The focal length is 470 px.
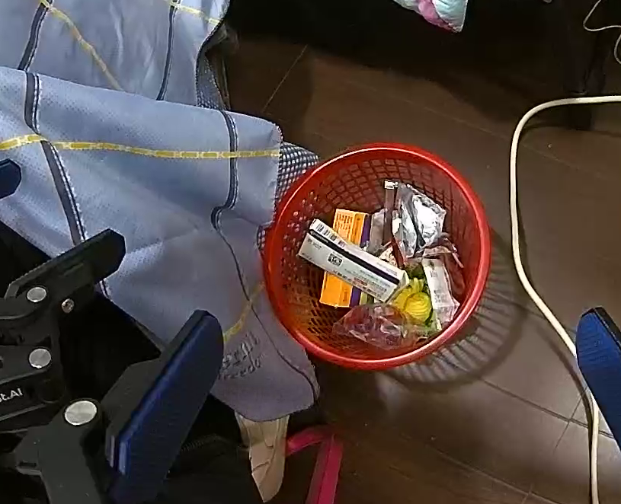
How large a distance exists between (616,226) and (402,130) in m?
0.316

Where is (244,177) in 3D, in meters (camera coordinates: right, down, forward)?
(-0.054, -0.058, 0.368)

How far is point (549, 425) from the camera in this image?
474 mm

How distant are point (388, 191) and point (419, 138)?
17.0 centimetres

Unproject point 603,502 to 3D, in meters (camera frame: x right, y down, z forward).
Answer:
(0.326, 0.320, 0.424)

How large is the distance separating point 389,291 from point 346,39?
1.470ft

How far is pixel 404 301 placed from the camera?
0.491m

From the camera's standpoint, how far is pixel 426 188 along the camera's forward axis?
462mm

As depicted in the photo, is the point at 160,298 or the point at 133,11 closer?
the point at 160,298

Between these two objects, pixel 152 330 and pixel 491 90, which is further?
pixel 491 90

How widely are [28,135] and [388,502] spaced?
0.543m

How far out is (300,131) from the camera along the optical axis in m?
0.685

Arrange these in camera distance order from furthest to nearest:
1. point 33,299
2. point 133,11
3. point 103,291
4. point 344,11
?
point 344,11
point 133,11
point 103,291
point 33,299

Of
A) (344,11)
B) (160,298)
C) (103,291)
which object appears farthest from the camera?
(344,11)

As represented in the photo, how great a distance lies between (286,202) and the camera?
1.476ft

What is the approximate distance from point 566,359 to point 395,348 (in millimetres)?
213

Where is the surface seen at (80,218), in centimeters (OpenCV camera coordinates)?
(-13.5, -1.5, 25.0)

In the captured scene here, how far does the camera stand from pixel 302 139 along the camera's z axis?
0.681 m

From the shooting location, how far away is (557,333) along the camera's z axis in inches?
19.38

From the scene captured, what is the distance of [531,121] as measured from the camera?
0.555 m

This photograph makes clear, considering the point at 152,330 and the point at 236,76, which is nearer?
the point at 152,330

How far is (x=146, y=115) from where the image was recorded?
29.2 cm

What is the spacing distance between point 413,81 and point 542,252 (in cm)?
30.7
